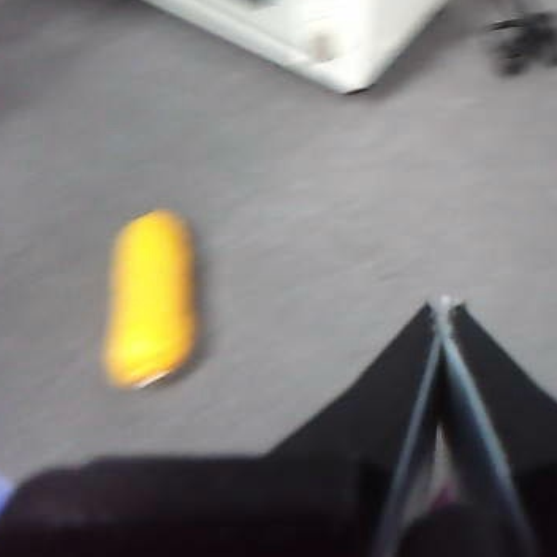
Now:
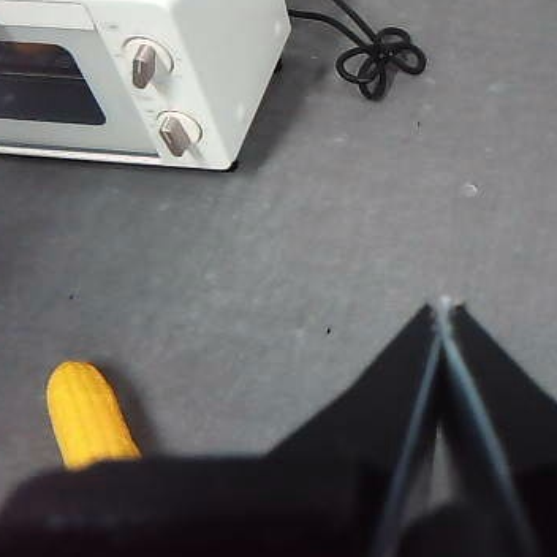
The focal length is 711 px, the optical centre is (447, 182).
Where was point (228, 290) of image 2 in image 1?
[313, 204]
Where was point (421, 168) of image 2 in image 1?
[528, 157]
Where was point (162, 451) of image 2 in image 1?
[207, 328]
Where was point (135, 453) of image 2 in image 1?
[184, 318]
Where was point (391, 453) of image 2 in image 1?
on the gripper
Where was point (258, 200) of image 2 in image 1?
[367, 131]
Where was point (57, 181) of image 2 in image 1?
[197, 47]
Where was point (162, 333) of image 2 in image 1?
[242, 219]
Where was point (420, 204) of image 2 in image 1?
[514, 191]
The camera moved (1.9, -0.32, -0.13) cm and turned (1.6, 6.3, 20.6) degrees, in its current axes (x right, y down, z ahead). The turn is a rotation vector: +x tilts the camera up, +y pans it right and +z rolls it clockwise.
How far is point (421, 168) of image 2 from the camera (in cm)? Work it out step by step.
In image 1: (528, 157)
Lens distortion: small
With the camera's turn undone = (528, 157) rotated by (-1.6, -6.3, -20.6) degrees = (441, 164)
Disparity in x = 441 - 421 = 20 px
Pixels from centre = 441 - 447 = -6 px
Depth = (focal length * move right - pixels from centre * move ahead) / disparity = (711 * 1.9 - (-6) * (-0.13)) / 20 = (1350.9 - 0.78) / 20 = 1350.12 / 20 = 67.5 cm
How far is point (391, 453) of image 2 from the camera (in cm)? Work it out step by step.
In image 1: it moves with the camera, so can't triangulate
Depth ≈ 8.0 cm
